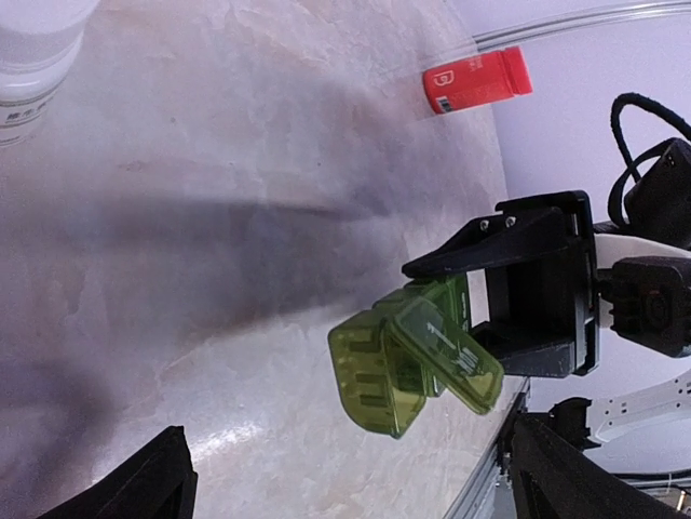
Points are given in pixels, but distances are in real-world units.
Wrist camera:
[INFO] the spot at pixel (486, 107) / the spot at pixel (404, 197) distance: 48 cm
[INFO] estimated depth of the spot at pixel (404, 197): 29 cm
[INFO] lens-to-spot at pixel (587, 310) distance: 17 cm
